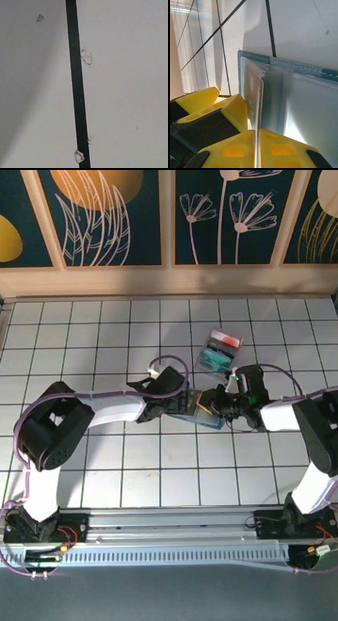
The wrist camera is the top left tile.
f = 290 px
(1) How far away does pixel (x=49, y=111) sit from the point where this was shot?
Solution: 10 centimeters
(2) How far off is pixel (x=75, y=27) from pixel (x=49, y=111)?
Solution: 3 centimeters
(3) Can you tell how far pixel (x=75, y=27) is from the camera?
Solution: 11 centimeters
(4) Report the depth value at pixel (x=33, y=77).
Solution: 11 centimeters
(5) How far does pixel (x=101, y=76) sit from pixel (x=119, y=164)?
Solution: 3 centimeters
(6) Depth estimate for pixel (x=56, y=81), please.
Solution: 11 centimeters
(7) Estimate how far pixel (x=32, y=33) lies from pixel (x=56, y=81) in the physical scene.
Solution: 2 centimeters
